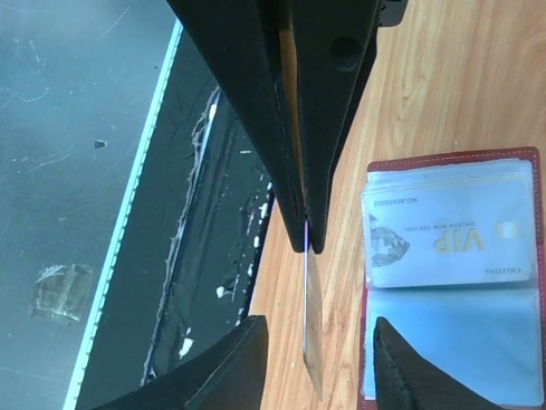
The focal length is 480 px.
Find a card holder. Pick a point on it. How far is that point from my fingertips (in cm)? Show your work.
Where the fingertips would meet: pixel (315, 328), depth ≈ 14.9 cm
Card holder: pixel (459, 293), depth ≈ 26.8 cm
Ahead = object depth - fingertip depth = 26.8 - 14.9 = 11.9 cm
Right of the fingertips ≈ 7.5 cm
Down from the fingertips ≈ -0.4 cm
Distance = √(ahead² + right² + down²) = √(11.9² + 7.5² + (-0.4)²) = 14.1 cm
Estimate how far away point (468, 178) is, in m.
0.27
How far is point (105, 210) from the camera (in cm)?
38.1
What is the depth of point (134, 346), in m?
0.34
